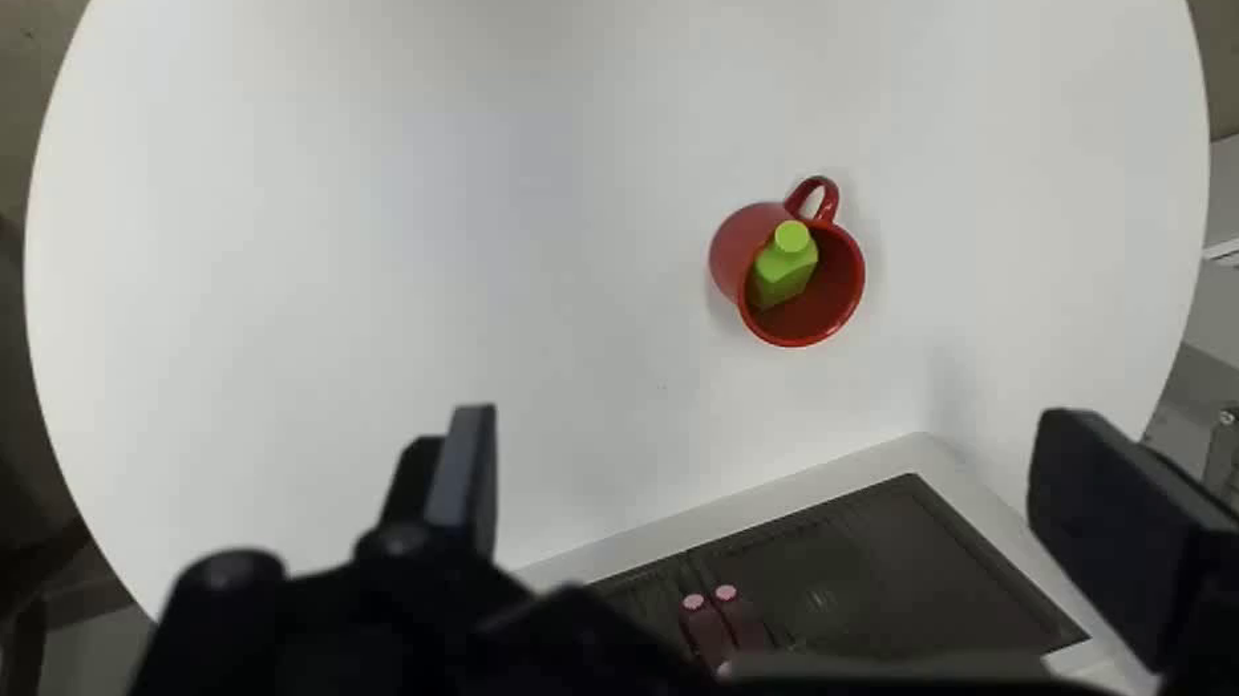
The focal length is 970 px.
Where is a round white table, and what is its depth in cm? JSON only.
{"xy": [385, 190], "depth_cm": 65.0}
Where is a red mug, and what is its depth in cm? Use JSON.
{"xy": [838, 290], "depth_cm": 66.3}
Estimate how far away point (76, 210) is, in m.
0.623
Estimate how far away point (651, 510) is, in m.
0.781
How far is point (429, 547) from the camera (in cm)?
11.6
